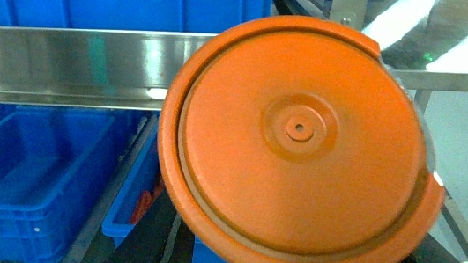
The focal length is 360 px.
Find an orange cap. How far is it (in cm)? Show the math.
Location: (292, 146)
Edges: (171, 196), (415, 113)
Size in the image = √((415 - 171)² + (196 - 113)²) = 258 px
True size ≈ 4.7 cm
Depth = focal length × true size / size in the image = 360 × 4.7 / 258 = 6.6 cm
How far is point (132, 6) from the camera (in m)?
0.391
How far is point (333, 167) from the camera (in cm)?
6.5
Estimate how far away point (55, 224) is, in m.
0.729
